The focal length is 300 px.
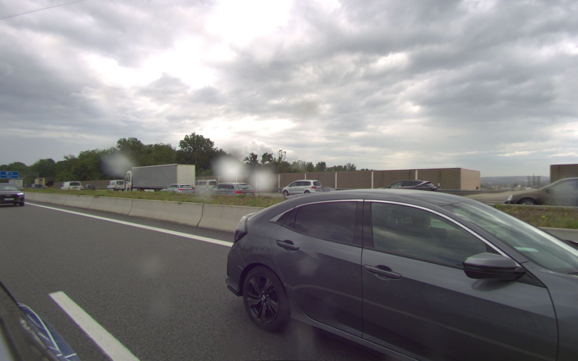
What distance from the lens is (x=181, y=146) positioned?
235 ft

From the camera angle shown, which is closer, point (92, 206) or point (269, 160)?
point (92, 206)

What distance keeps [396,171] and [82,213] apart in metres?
29.2

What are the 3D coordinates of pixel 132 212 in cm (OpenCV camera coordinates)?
(-714, 152, 1413)

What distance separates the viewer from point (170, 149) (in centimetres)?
7768

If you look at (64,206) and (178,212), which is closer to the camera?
(178,212)

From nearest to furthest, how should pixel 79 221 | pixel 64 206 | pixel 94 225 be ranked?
pixel 94 225 → pixel 79 221 → pixel 64 206

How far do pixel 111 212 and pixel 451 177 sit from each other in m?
29.3

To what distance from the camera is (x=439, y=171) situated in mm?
30579

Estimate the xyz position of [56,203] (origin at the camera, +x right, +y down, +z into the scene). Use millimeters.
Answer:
(-18101, 1828, 23812)

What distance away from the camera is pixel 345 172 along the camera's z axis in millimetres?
37735

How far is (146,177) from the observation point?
43.7 meters

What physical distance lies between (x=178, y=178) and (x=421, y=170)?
28.3 metres

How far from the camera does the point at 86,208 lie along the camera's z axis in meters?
18.7

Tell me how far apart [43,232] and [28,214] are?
8585 mm

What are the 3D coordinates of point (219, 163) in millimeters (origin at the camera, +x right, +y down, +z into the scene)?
(-15176, -3583, 70536)

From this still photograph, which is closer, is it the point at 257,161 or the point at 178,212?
the point at 178,212

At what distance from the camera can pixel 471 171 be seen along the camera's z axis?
2878cm

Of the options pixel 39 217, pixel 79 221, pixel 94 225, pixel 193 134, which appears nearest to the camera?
pixel 94 225

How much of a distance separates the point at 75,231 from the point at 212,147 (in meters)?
65.7

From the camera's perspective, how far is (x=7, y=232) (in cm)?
978

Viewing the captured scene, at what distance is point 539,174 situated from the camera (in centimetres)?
2547

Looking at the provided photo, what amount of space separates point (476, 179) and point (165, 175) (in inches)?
1407
